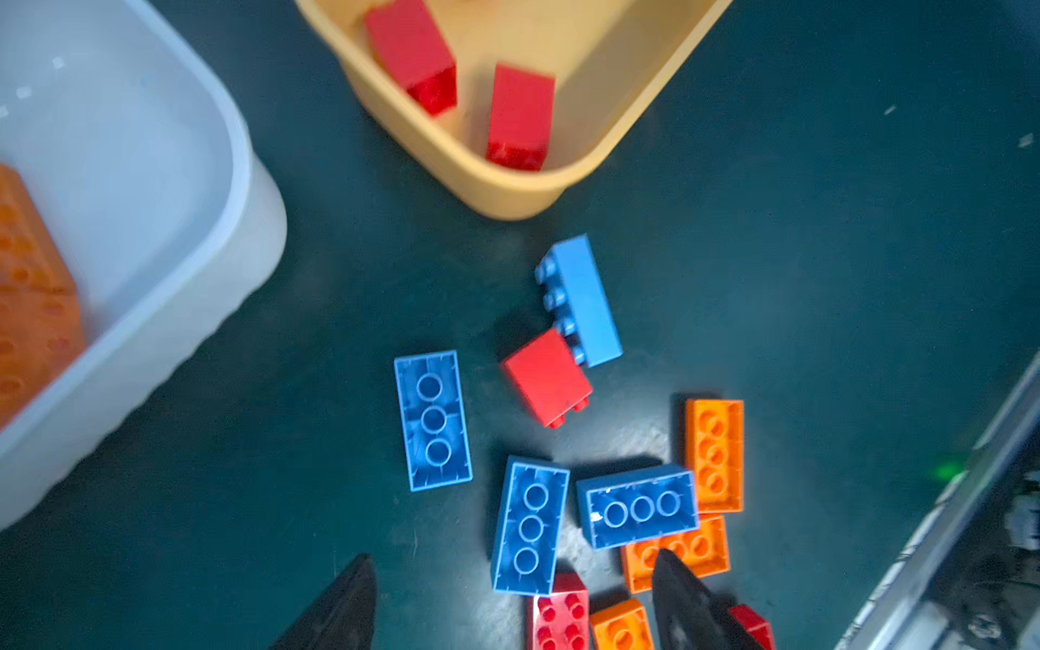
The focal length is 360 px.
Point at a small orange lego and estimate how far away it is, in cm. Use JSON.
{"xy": [713, 418], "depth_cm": 22.4}
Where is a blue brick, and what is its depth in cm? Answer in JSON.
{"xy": [428, 373], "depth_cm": 18.9}
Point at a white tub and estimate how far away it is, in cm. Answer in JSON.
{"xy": [124, 136], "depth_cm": 18.8}
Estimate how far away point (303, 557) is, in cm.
19.7
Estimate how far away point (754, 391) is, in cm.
24.0
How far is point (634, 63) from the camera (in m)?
0.23
